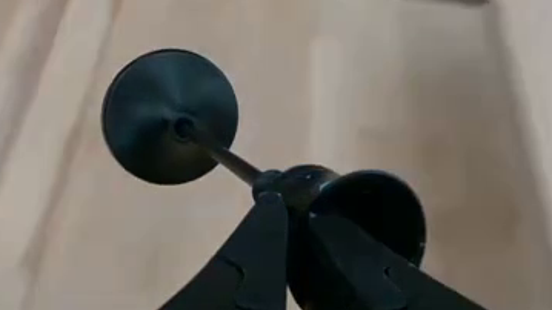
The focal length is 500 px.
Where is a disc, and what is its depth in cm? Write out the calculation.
Pixel: (171, 86)
Edge pixels: (102, 116), (237, 116)
Size in pixels = 237 - 102 = 135 px
Physical size ≈ 5.0 cm
Depth = focal length · physical size / size in pixels = 500 · 5.0 / 135 = 18.5 cm
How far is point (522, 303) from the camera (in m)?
0.379
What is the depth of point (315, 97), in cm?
45.5
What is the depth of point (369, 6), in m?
0.525
